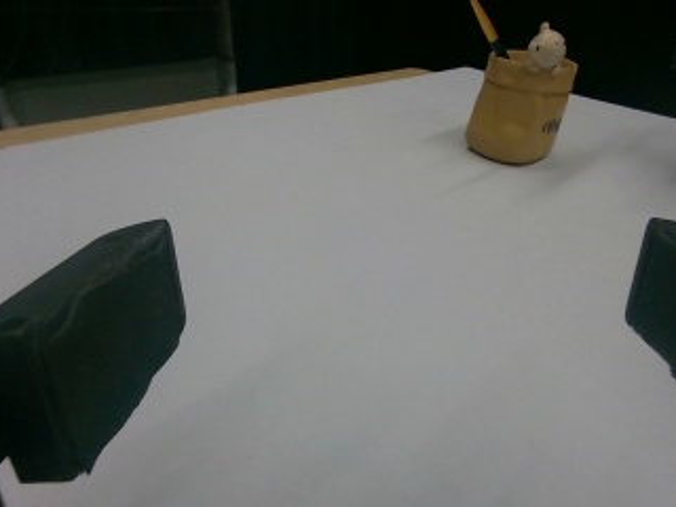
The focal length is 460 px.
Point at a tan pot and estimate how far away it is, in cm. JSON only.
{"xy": [520, 100], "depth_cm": 35.1}
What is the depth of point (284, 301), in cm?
21.3
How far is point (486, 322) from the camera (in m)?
0.213
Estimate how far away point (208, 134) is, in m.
0.385
